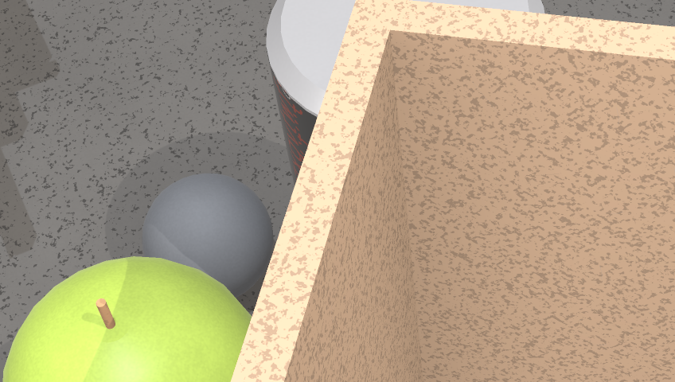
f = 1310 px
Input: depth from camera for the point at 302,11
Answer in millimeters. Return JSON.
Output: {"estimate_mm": 310}
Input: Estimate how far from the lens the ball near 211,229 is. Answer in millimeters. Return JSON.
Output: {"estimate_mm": 380}
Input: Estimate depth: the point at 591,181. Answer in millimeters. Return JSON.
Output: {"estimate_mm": 257}
